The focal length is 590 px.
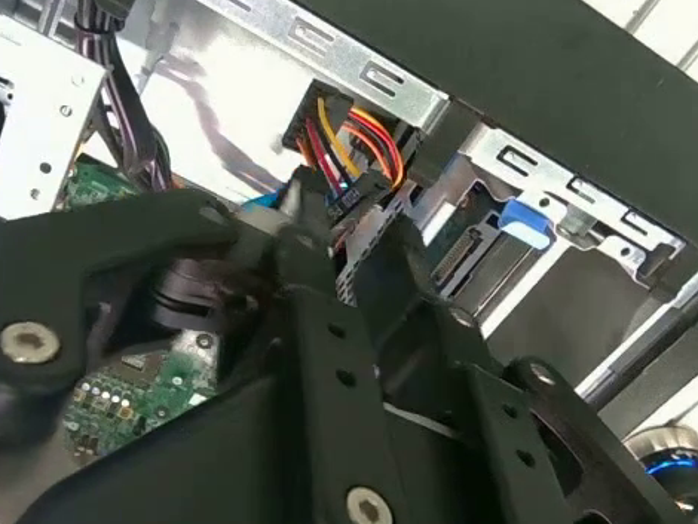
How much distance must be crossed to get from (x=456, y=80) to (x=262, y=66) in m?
0.188

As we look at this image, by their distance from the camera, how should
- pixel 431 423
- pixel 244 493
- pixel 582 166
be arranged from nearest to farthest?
pixel 244 493 → pixel 431 423 → pixel 582 166

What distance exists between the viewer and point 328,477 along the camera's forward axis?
0.212 feet

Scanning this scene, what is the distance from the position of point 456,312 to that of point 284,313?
0.045 m

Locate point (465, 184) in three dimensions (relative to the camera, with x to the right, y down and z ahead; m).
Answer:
(0.040, -0.027, 0.205)

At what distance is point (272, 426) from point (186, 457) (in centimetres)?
1.4

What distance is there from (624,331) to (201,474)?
0.189 m

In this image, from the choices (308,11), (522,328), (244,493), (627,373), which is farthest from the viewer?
(522,328)

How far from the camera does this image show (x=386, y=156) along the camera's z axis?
0.796 feet

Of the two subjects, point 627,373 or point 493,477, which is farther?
point 627,373

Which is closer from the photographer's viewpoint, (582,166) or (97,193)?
(582,166)

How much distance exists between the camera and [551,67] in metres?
0.156

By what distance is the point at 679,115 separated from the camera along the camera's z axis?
6.46 inches

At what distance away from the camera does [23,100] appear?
16.2 cm

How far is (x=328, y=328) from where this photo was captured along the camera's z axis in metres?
0.091

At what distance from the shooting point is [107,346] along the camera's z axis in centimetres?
9.2

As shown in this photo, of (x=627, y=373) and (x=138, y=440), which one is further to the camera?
(x=627, y=373)

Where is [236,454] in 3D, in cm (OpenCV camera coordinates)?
(-1.4, 2.3, 7.1)

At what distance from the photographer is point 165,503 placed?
61 millimetres

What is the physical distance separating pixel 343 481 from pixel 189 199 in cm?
6.5

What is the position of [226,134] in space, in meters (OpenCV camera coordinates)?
(-0.071, -0.074, 0.336)

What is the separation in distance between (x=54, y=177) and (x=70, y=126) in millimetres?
18

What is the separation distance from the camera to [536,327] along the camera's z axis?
28.7cm
